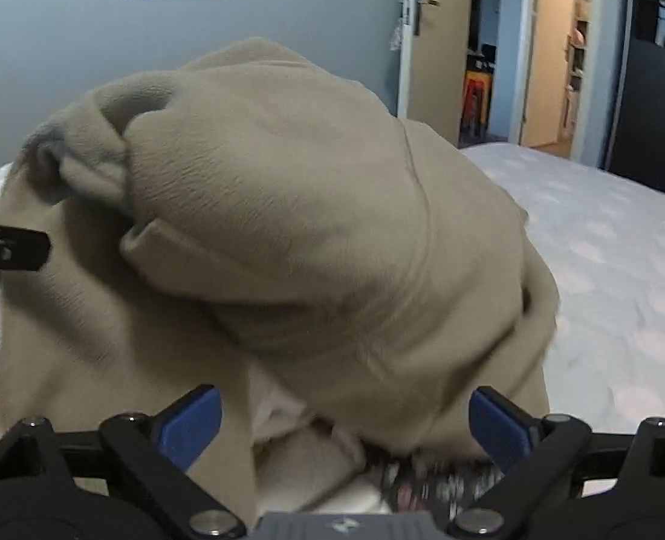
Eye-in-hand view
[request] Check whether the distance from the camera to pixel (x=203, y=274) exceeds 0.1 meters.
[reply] yes
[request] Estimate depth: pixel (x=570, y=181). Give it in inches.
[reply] 45.1 inches
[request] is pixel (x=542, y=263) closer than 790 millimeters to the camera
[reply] yes
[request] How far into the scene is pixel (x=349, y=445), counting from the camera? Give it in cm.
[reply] 33.4 centimeters
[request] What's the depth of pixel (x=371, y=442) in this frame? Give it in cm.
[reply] 32.6 centimeters
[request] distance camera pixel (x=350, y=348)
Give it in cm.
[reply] 24.4 centimeters
